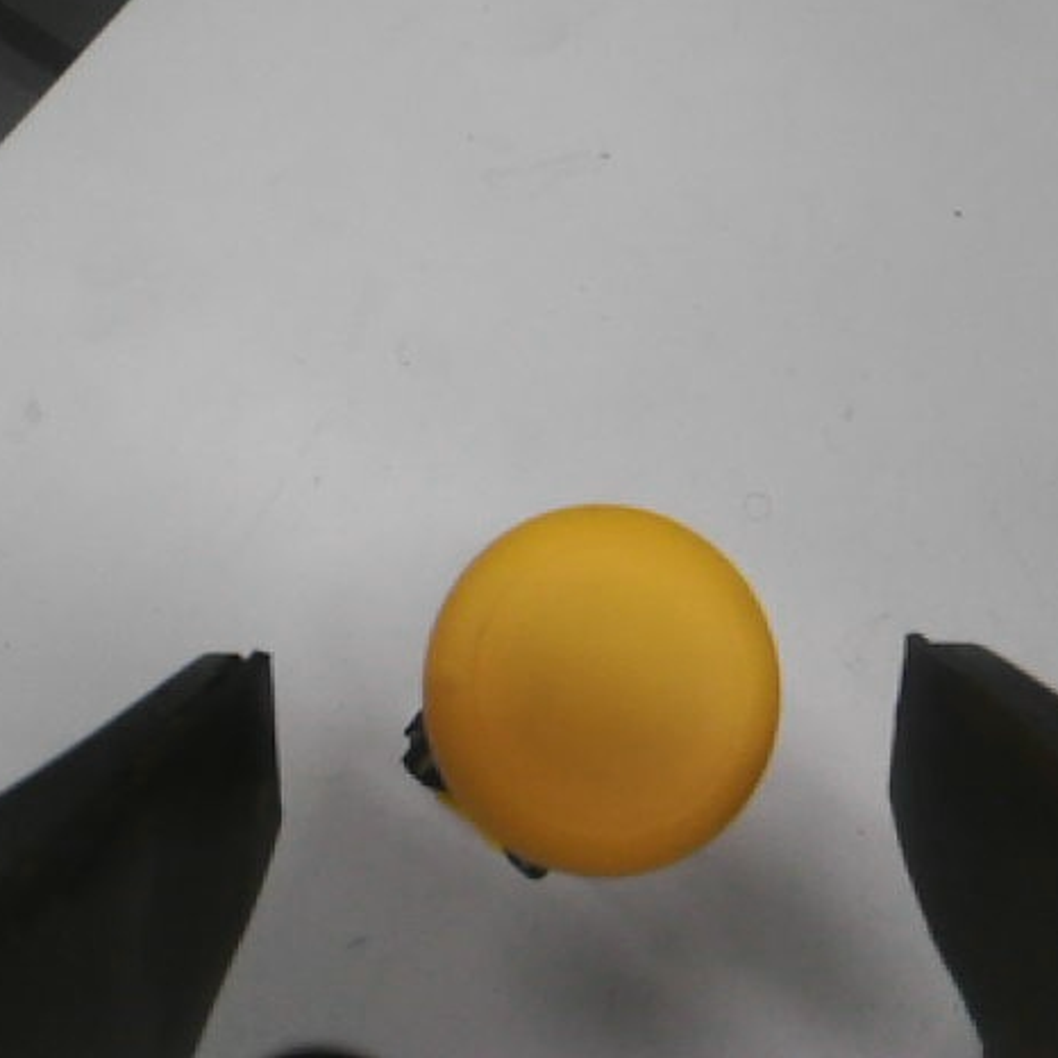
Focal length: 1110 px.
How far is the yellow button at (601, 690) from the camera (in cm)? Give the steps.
Actual size: about 3.9 cm
Opposite edges: (601, 507), (601, 875)
Size in pixels = 875 - 507 = 368 px
Distance = focal length * actual size / size in pixels = 1110 * 3.9 / 368 = 11.8 cm
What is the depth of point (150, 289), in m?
0.20
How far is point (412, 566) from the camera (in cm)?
19.4
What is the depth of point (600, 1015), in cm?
18.0
